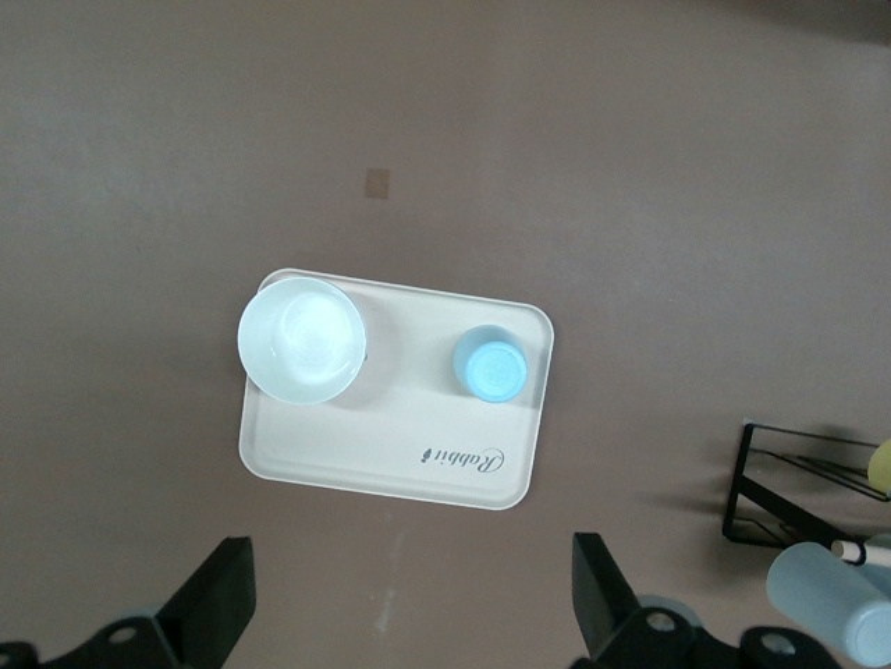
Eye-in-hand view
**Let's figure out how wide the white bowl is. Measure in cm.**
11.7

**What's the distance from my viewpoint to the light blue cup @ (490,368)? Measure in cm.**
48.1

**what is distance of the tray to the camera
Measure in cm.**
57.1

